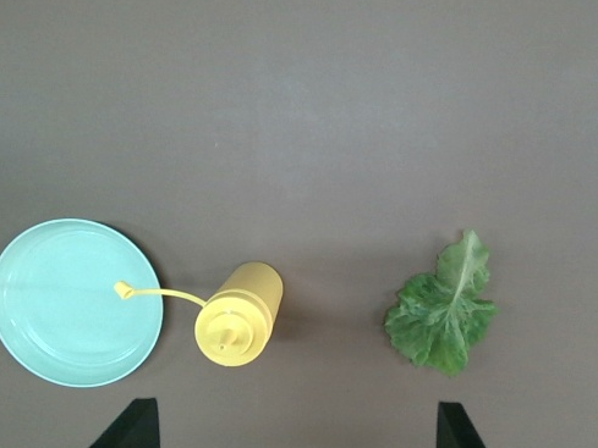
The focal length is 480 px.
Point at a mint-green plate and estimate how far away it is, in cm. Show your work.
Pixel: (60, 317)
Opposite edges: (75, 220), (75, 386)
Span in pixels = 386 - 220 = 166 px
Actual span ≈ 19.6 cm
Depth = focal length · actual span / span in pixels = 480 · 19.6 / 166 = 56.7 cm
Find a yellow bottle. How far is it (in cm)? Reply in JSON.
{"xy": [235, 324], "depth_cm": 39.2}
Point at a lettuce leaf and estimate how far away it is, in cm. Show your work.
Pixel: (438, 319)
Opposite edges: (405, 354), (488, 271)
Span in pixels = √((488 - 405)² + (354 - 271)²) = 117 px
Actual span ≈ 13.8 cm
Depth = focal length · actual span / span in pixels = 480 · 13.8 / 117 = 56.6 cm
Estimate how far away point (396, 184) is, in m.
0.541
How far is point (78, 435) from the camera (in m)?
0.583
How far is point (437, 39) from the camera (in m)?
0.520
